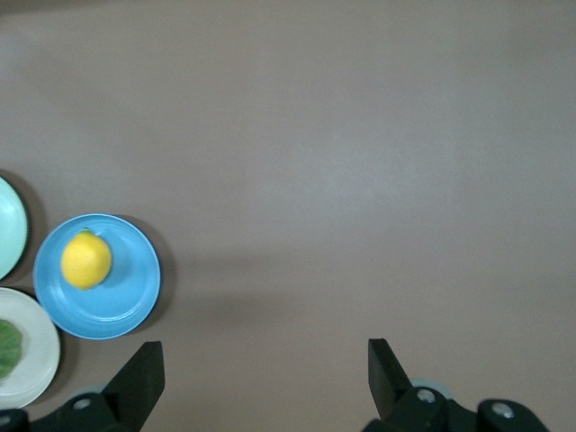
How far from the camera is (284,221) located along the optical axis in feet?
1.840

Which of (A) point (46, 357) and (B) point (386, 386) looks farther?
(A) point (46, 357)

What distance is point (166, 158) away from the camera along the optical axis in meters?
0.562

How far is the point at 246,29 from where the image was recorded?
0.555 metres

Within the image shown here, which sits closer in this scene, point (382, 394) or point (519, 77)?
point (382, 394)

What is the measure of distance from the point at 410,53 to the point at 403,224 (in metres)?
0.273

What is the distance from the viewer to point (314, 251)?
56.1cm

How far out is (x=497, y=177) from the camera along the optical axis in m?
0.553

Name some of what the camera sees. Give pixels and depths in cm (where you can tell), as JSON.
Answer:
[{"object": "lemon", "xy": [86, 260], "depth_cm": 50.7}, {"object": "blue plate", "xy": [126, 297], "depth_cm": 55.7}, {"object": "lettuce", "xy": [6, 346]}]

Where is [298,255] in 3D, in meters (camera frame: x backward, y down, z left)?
(-0.561, 0.061, -0.013)

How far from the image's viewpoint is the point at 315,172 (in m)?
0.558

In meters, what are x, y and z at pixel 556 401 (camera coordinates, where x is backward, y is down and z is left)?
(-0.559, 0.298, -0.430)

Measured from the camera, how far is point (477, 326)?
559 mm

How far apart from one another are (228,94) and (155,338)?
415 mm

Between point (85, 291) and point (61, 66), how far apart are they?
1.206 ft

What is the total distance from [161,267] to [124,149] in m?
0.201

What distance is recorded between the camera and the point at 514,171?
1.814 ft
